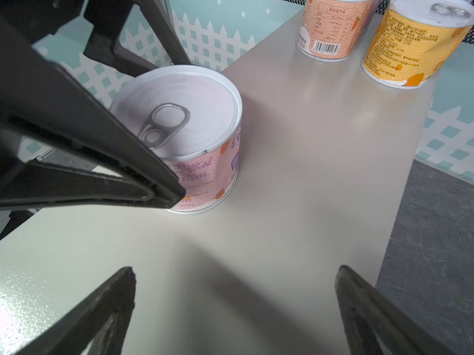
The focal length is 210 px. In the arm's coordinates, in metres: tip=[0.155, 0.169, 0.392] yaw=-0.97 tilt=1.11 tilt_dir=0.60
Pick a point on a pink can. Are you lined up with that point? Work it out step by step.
Pink can: pixel (181, 116)
Where the gripper would land if lowered straight down: (233, 292)
Error right in the image ≈ -0.029 m
Error up in the image ≈ 0.073 m
Image right, in the arm's axes = (cos(yaw), sin(yaw)) = (cos(-0.97), sin(-0.97)) = (0.565, -0.825)
Image up, in the arm's axes = (-sin(yaw), cos(yaw)) = (0.825, 0.565)
Move = error right × image right + error up × image up = -0.029 × (0.565, -0.825) + 0.073 × (0.825, 0.565) = (0.044, 0.065) m
New position = tip + move = (0.155, 0.169) + (0.044, 0.065) = (0.199, 0.234) m
Length of the move = √(0.044² + 0.065²) = 0.078 m
Lined up (within 0.02 m)? 0.078 ≥ 0.02, so no
